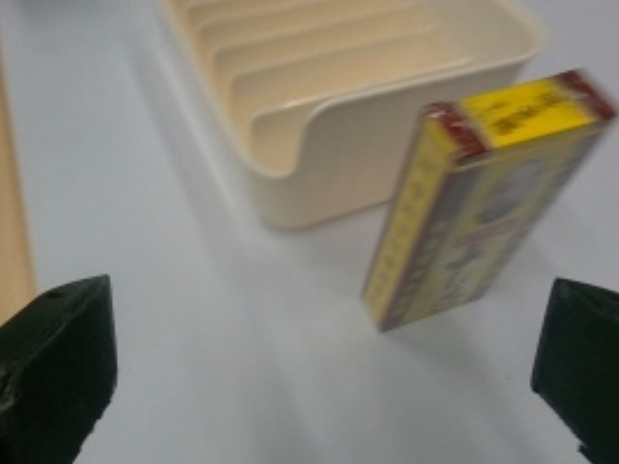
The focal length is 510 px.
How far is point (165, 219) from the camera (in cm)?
28.9
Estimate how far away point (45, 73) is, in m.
0.356
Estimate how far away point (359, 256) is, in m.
0.276
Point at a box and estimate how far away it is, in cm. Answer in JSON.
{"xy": [481, 195], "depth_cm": 17.0}
